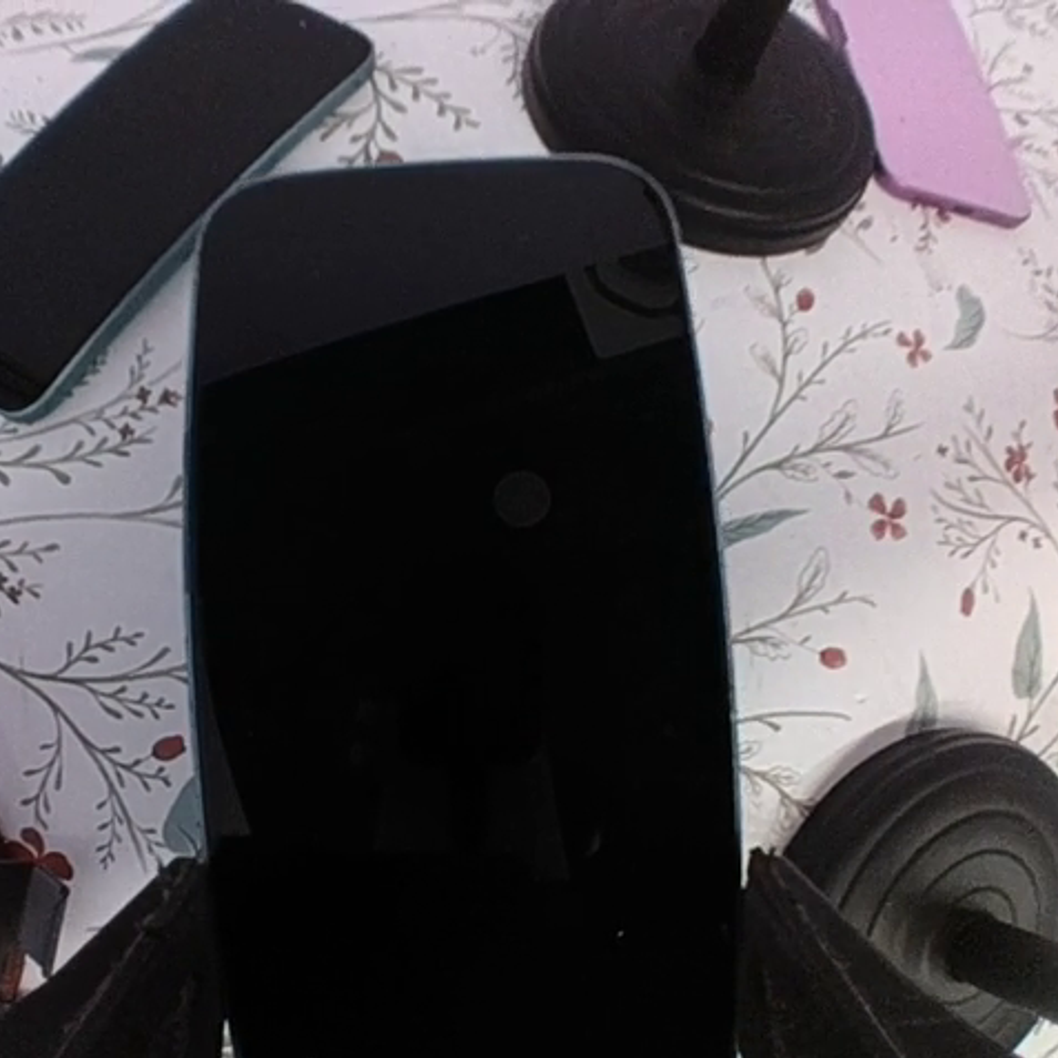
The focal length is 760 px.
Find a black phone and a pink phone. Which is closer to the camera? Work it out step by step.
Black phone: pixel (462, 666), depth ≈ 9.2 cm
Pink phone: pixel (943, 145), depth ≈ 20.4 cm
Comparison: 9.2 < 20.4
Closer to the camera: black phone
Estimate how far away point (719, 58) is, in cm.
17.7
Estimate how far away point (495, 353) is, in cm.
9.6
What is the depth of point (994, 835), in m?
0.151
